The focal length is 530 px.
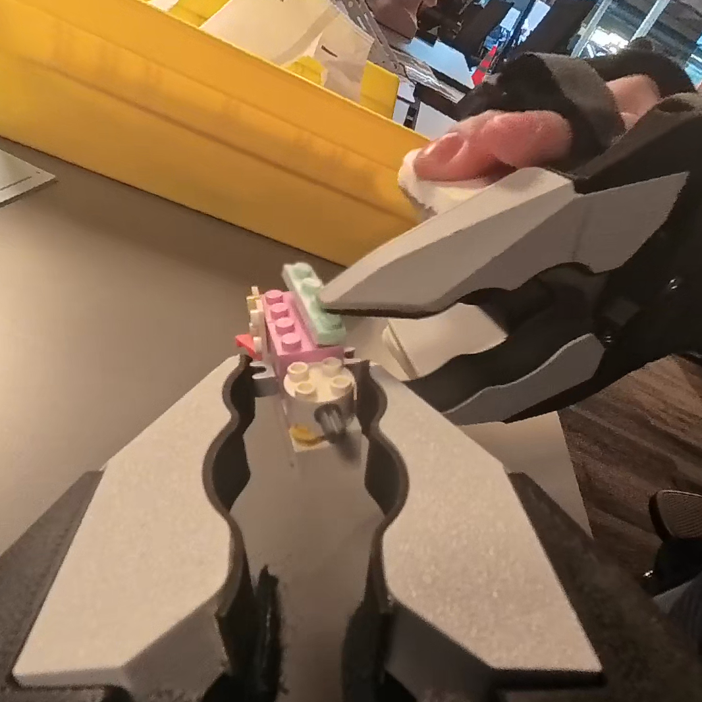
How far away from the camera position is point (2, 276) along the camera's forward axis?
236 millimetres

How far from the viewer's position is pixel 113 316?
0.25 meters

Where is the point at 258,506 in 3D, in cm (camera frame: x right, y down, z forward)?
(-3.7, 6.2, 20.0)

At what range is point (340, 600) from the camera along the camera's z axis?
7.20 inches

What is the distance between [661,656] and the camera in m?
0.06

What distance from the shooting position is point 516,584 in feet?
0.24

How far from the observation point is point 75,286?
0.832 ft

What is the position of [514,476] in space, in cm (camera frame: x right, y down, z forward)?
(2.9, 2.3, 9.4)

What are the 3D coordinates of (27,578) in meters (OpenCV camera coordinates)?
(-0.045, 0.032, 0.067)

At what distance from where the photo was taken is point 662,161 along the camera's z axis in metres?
0.14

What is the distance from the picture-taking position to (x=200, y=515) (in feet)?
0.26

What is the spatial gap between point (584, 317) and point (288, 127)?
233mm

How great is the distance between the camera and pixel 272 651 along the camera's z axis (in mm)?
157
